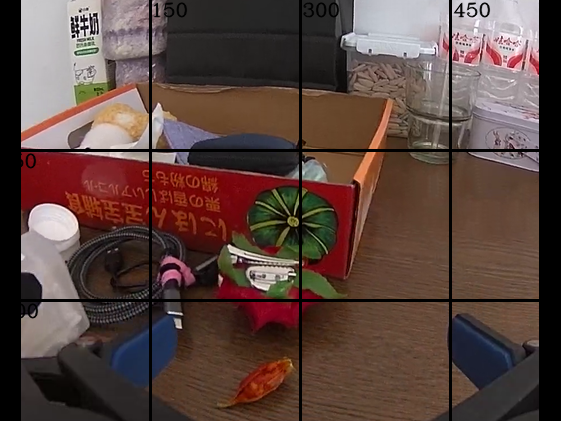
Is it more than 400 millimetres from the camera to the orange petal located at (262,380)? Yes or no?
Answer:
No.
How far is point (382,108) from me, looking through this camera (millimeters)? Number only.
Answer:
428
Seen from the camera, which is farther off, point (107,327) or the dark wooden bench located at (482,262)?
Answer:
dark wooden bench located at (482,262)
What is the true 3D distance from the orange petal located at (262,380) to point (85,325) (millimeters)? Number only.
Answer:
111
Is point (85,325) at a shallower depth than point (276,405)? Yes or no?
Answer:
No.
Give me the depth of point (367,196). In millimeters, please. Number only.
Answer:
295
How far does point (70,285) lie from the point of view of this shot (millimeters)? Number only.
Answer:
205
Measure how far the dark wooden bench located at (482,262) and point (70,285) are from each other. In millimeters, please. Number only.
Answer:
278
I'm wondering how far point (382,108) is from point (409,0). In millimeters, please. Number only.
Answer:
233
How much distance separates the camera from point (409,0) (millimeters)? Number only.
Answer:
529
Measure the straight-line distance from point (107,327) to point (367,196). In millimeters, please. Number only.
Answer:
197
